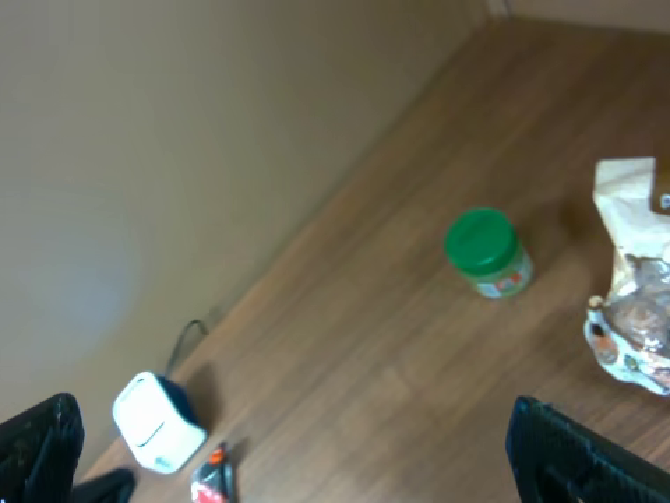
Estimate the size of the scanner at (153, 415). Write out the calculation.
Real size ~ 14.4 cm
Edge pixels: (134, 379), (181, 466)
Apparent size = sqrt((181 - 134)**2 + (466 - 379)**2) = 99 px
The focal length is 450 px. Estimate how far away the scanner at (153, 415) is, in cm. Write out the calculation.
Depth = focal length * real size / apparent size = 450 * 14.4 / 99 = 65.5 cm
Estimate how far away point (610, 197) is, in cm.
41.7
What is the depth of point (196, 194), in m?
0.65
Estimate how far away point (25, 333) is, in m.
0.64
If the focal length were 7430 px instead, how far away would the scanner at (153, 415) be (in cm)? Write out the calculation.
Depth = focal length * real size / apparent size = 7430 * 14.4 / 99 = 1080.7 cm
